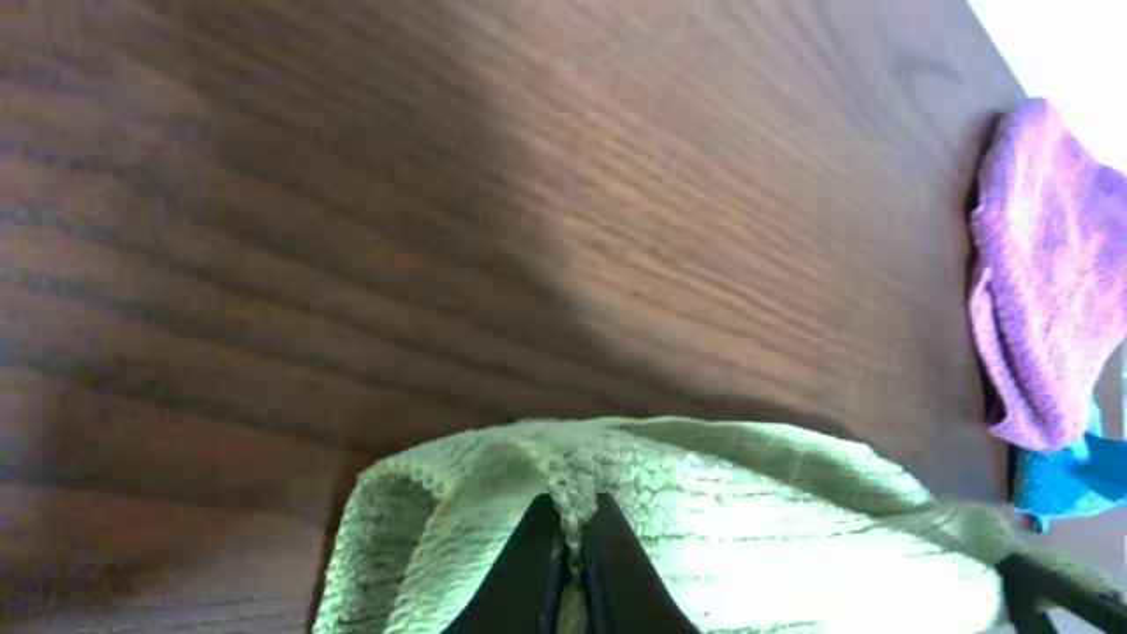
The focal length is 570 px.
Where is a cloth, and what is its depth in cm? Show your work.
Position in the image: (1050, 213)
Opposite edges: (1047, 103), (1047, 449)
Apparent size = 449 - 103 = 346 px
True size ~ 24.9 cm
Depth = focal length * true size / apparent size = 570 * 24.9 / 346 = 41.0 cm
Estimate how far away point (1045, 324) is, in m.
0.383
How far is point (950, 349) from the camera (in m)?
0.340
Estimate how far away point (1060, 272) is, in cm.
40.5
